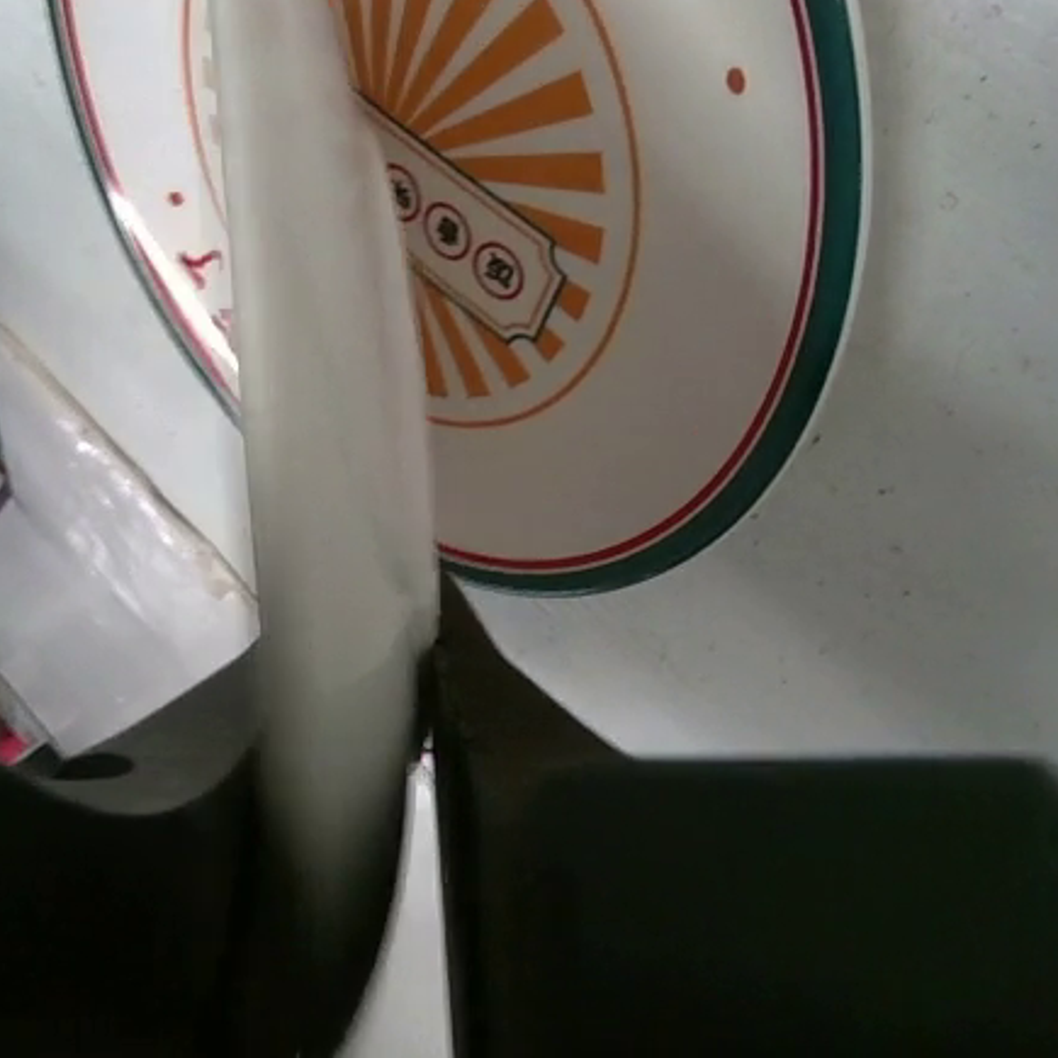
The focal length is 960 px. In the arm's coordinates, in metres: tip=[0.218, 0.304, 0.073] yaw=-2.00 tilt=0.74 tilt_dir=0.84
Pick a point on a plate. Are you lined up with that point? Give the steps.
Plate: at (611, 86)
Where the gripper would land, going straight down: (573, 449)
Gap right in the picture ≈ -0.001 m
Gap up in the picture ≈ 0.065 m
Picture right, in the arm's axes = (cos(yaw), sin(yaw)) = (cos(-2.00), sin(-2.00)) = (-0.416, -0.909)
Picture up, in the arm's axes = (-sin(yaw), cos(yaw)) = (0.909, -0.416)
Move = gap right × picture right + gap up × picture up = -0.001 × (-0.416, -0.909) + 0.065 × (0.909, -0.416) = (0.060, -0.026) m
Goal = tip + move = (0.218, 0.304) + (0.060, -0.026) = (0.278, 0.278) m
Distance to move = √(0.060² + (-0.026)²) = 0.065 m
Lined up (within 0.02 m)? 0.065 ≥ 0.02, so no
